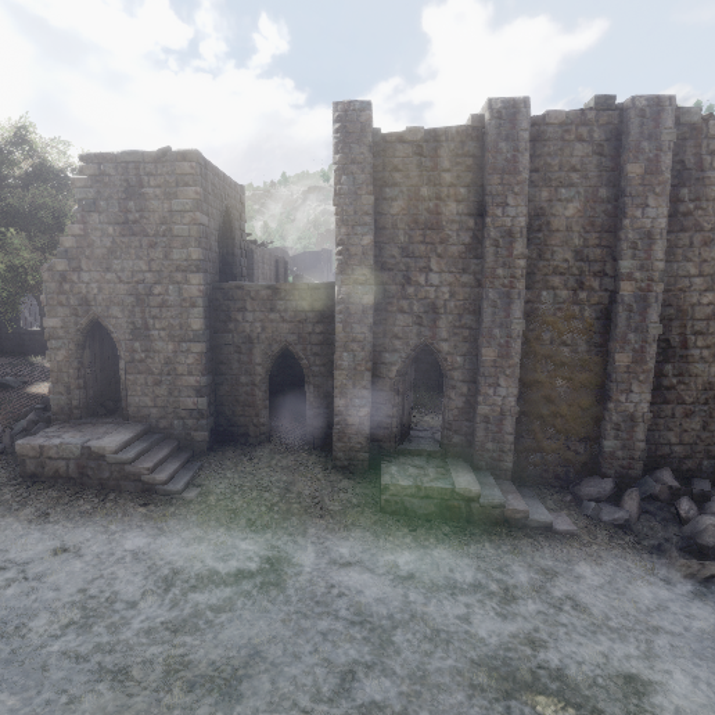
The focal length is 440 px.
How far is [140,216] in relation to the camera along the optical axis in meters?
15.1

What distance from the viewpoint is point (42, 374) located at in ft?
77.9

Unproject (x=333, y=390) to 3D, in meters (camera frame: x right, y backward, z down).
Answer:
(-0.99, -17.03, 1.22)

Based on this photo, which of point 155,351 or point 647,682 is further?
point 155,351

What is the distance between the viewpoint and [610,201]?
14702 mm

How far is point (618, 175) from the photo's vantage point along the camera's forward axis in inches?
573

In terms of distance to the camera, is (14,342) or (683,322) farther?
(14,342)

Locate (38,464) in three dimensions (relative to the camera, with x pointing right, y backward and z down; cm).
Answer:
(-1056, -1420, 352)

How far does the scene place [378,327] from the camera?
15.8 m

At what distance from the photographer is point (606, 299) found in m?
15.2

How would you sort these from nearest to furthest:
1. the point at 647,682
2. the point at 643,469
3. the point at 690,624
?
1. the point at 647,682
2. the point at 690,624
3. the point at 643,469

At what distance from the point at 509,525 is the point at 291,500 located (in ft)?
22.6

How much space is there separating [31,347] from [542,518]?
1301 inches

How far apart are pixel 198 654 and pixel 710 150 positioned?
1995 cm

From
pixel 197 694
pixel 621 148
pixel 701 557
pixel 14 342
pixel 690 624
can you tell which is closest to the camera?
pixel 197 694

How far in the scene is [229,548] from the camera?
41.1 ft

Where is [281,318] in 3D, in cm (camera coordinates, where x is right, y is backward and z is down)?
(-293, -1671, -153)

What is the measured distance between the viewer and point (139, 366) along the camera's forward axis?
15988 millimetres

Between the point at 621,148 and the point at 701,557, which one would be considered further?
the point at 621,148

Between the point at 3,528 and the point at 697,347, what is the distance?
2217 cm

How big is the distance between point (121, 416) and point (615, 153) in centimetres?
1978

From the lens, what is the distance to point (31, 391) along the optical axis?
20335 mm

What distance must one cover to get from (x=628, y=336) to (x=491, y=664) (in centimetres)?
1071
